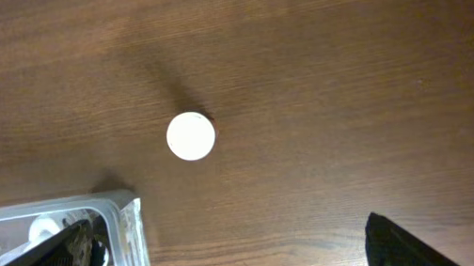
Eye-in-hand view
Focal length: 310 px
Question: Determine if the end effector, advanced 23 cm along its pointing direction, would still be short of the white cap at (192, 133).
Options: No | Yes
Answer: No

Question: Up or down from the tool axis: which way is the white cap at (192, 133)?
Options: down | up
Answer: down

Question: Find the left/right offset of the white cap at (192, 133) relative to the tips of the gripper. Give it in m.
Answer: 0.019 m to the left.

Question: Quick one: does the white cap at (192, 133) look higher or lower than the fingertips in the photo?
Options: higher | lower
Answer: higher

